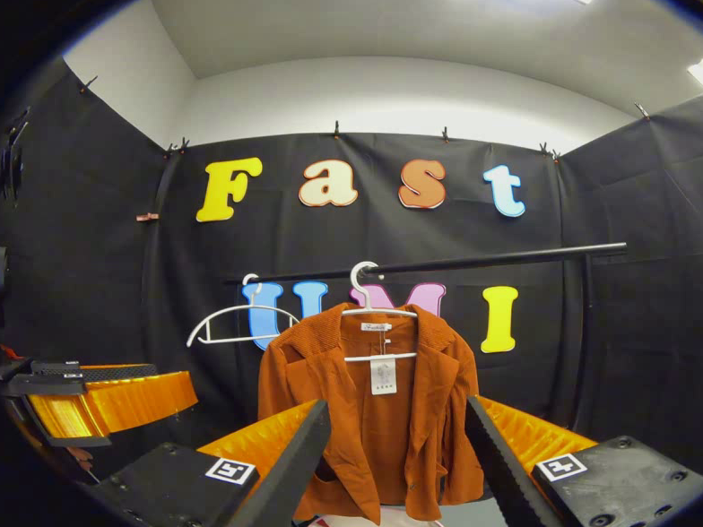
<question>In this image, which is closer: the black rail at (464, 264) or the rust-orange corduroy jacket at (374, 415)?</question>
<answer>The black rail, it seems.</answer>
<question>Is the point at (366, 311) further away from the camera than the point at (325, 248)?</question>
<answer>no</answer>
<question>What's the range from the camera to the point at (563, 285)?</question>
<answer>The depth is 97.9 cm.</answer>
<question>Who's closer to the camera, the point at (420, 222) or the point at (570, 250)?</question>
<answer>It looks like the point at (570, 250) is nearer.</answer>
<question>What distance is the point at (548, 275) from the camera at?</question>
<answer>Roughly 99.6 cm from the viewpoint.</answer>
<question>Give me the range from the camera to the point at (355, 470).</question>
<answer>About 38.1 cm.</answer>
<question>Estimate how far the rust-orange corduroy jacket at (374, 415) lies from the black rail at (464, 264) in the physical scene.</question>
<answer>Close to 34.6 cm.</answer>
